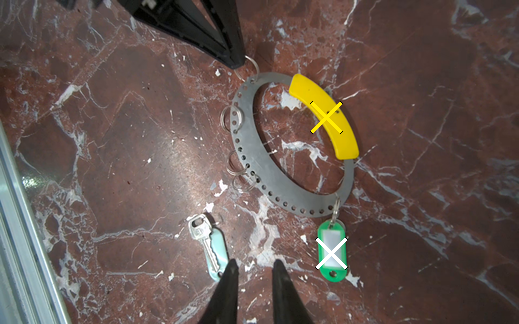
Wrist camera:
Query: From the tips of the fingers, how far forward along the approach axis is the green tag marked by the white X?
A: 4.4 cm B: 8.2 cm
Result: A
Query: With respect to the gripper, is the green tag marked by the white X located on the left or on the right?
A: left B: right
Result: B
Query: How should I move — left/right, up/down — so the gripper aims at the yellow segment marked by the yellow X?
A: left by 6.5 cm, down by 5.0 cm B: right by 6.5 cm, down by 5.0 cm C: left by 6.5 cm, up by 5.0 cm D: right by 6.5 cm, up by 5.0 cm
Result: D
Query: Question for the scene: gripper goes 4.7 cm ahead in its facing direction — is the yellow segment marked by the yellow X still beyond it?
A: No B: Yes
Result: B
